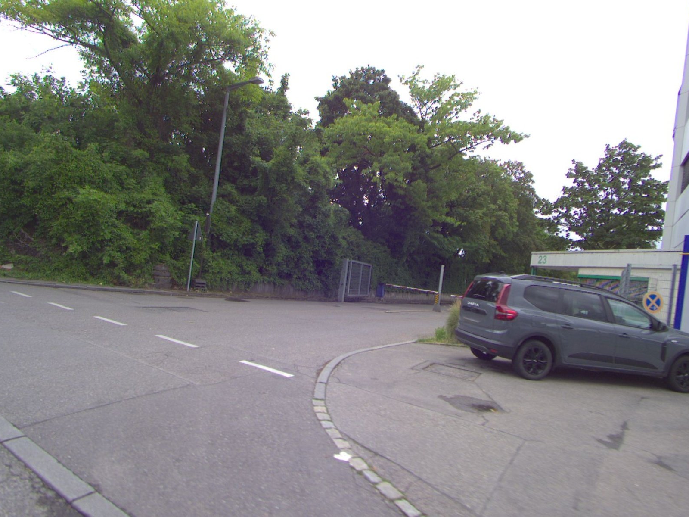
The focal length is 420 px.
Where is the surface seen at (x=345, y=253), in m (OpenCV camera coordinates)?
(0.05, -0.31, 25.26)

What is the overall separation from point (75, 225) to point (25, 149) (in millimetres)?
2916

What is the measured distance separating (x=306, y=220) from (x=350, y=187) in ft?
26.3

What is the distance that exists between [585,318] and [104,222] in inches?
532

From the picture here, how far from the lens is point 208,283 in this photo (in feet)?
54.9

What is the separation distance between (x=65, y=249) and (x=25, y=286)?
2.36m

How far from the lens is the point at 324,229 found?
69.0 feet

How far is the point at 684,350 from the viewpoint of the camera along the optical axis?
7250 mm

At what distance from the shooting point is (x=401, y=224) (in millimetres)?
30639

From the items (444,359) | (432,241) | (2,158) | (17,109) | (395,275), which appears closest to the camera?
(444,359)

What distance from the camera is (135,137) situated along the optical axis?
1615 cm

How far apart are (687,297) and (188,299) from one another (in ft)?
45.4

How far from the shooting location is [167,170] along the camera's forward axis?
1746 centimetres

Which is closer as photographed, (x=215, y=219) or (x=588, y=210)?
(x=215, y=219)

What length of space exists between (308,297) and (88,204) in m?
11.6

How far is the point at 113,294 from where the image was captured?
42.1ft

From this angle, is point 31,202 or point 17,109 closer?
point 31,202

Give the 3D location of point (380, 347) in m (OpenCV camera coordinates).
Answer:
(0.69, 1.67, 8.29)

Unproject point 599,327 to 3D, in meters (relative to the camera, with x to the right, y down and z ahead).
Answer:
(4.24, 1.11, 7.08)

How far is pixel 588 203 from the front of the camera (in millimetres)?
29472

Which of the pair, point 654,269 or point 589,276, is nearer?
point 654,269

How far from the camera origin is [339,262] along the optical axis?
77.5 ft

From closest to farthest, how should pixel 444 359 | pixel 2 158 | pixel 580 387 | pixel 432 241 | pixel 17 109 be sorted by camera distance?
pixel 580 387 → pixel 444 359 → pixel 2 158 → pixel 17 109 → pixel 432 241
